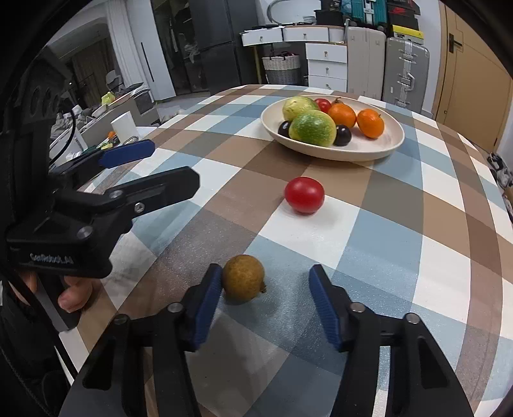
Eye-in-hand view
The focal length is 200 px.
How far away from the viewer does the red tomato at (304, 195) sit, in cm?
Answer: 14.2 cm
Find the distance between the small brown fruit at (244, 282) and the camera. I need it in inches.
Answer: 4.3 in
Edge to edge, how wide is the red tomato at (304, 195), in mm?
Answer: 29 mm
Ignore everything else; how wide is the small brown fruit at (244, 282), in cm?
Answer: 2.6 cm
